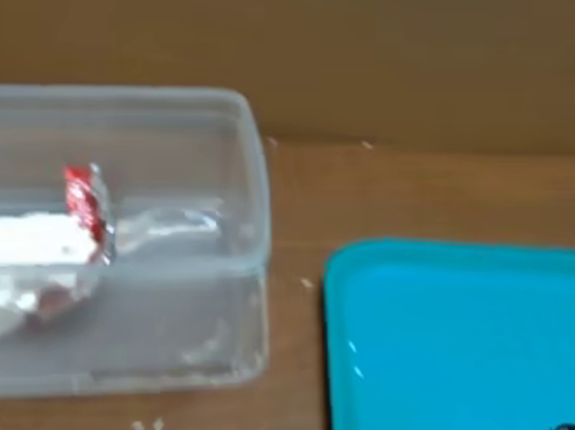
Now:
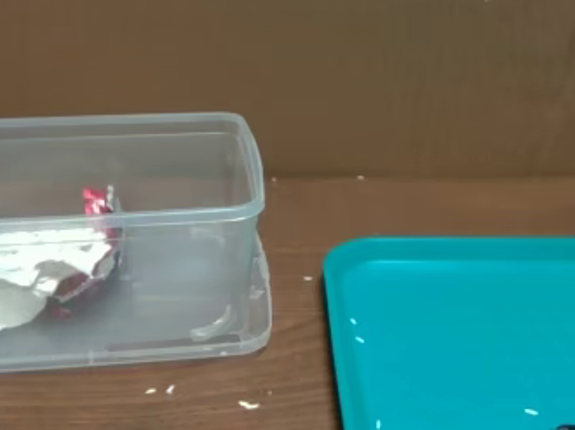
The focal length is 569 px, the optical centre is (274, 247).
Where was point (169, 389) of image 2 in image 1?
[157, 424]
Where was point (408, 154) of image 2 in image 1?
[422, 122]
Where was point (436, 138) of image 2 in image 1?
[454, 108]
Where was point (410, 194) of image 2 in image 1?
[420, 171]
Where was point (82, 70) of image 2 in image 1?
[62, 7]
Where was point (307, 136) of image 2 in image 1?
[314, 97]
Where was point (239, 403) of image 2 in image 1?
out of view
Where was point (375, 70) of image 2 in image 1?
[397, 30]
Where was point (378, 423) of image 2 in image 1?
out of view
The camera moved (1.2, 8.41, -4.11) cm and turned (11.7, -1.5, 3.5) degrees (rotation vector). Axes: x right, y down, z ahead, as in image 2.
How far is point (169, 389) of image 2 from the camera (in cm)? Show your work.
Match in image 1: (157, 424)
Lens distortion: small
Corrected for the turn = (157, 424) rotated by (-11.7, 1.5, -3.5) degrees = (178, 568)
Parallax in y = 568 − 389 = 179 px
Pixels from centre = 568 − 247 = 321 px
Depth = (focal length × move down − pixels from centre × move ahead) / parallax = (569 × 8.41 − 321 × (-4.11)) / 179 = (4785.29 − (-1319.31)) / 179 = 6104.6 / 179 = 34.1 cm
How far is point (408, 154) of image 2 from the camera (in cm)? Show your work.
Match in image 1: (422, 122)
Lens distortion: small
Corrected for the turn = (422, 122) rotated by (-11.7, 1.5, -3.5) degrees = (430, 231)
Parallax in y = 231 − 154 = 77 px
Pixels from centre = 231 − 247 = -16 px
Depth = (focal length × move down − pixels from centre × move ahead) / parallax = (569 × 8.41 − (-16) × (-4.11)) / 77 = (4785.29 − 65.76) / 77 = 4719.53 / 77 = 61.3 cm
